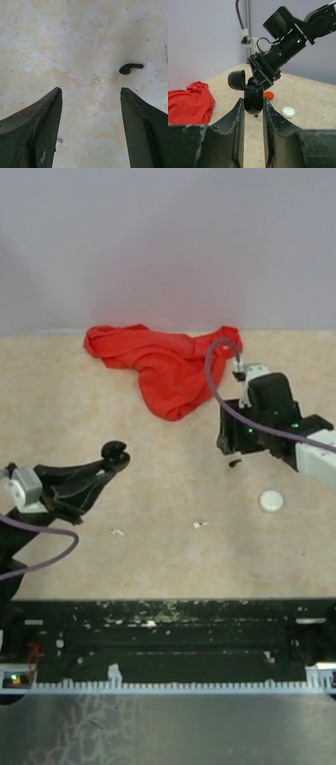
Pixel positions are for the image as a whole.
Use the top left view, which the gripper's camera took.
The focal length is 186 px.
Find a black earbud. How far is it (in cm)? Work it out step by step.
Location: (129, 68)
Opposite edges: (119, 72), (141, 63)
Size in the image = √((141 − 119)² + (72 − 63)²) = 24 px
Physical size ≈ 3.1 cm
Distance from the camera = focal length × physical size / size in the image = 186 × 3.1 / 24 = 24.0 cm
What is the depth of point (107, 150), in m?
0.27
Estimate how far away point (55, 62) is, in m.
0.28
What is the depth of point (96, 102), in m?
0.27
